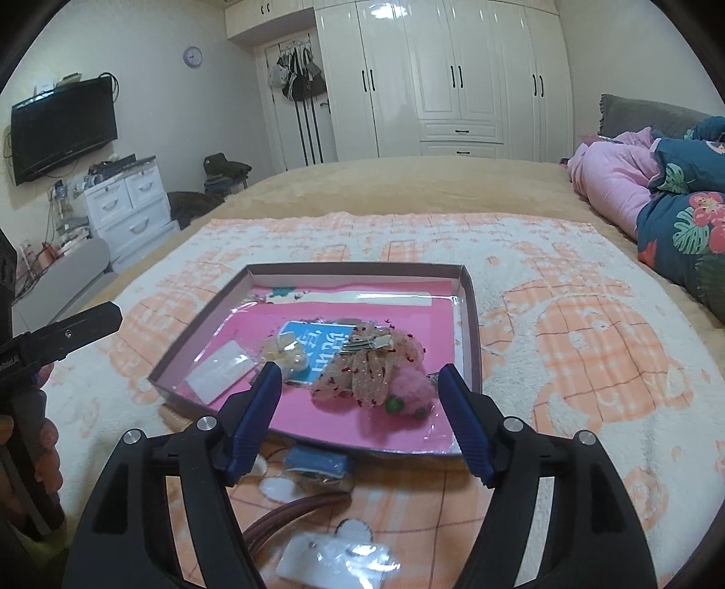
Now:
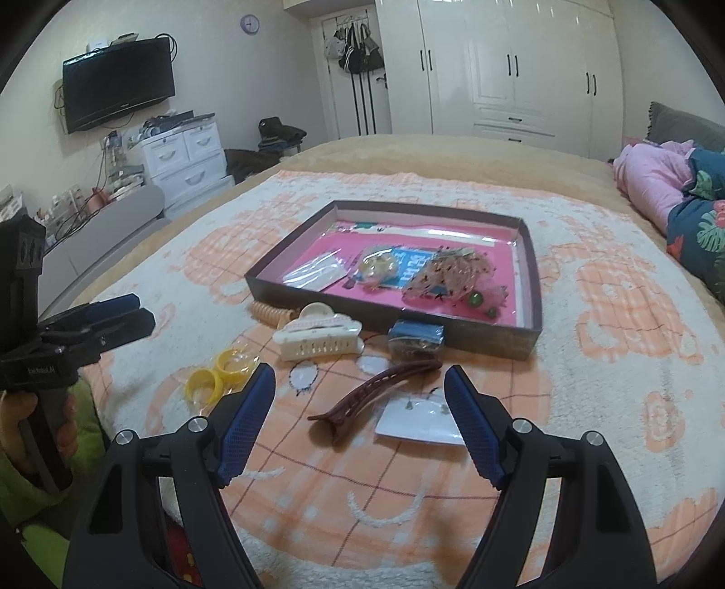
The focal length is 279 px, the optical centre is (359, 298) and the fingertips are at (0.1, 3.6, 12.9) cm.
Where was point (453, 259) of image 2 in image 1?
[364, 353]
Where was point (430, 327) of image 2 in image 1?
[331, 456]
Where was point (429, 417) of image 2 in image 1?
[335, 562]
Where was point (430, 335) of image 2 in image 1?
[330, 468]
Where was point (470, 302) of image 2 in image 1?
[388, 409]
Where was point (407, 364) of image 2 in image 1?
[305, 501]
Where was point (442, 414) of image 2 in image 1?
[350, 556]
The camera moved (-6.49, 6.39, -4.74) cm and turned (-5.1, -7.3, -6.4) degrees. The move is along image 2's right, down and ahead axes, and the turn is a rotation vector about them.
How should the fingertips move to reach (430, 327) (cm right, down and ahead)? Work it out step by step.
Same point in image 1: (331, 456)
Lens distortion: too large to triangulate
Depth by eye ≈ 21.6 cm
Right of the camera = (x − centre x) × depth ÷ focal length = (430 − 359) × 21.6 ÷ 279 = 5.5 cm
Down from the camera = (y − centre y) × depth ÷ focal length = (327 − 298) × 21.6 ÷ 279 = 2.2 cm
From the fingertips = (right, down, depth) − fingertips = (5.5, 2.2, 21.6) − (0.1, 3.6, 12.9) = (5.4, -1.4, 8.7) cm
Would the fingertips close on that exact spot? no
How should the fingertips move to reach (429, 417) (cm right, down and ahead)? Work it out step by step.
Same point in image 1: (335, 562)
Lens distortion: too large to triangulate
Depth by eye ≈ 17.2 cm
Right of the camera ≈ 4.7 cm
Down from the camera ≈ 8.1 cm
From the fingertips = (right, down, depth) − fingertips = (4.7, 8.1, 17.2) − (0.1, 3.6, 12.9) = (4.6, 4.5, 4.3) cm
Would the fingertips close on that exact spot? no
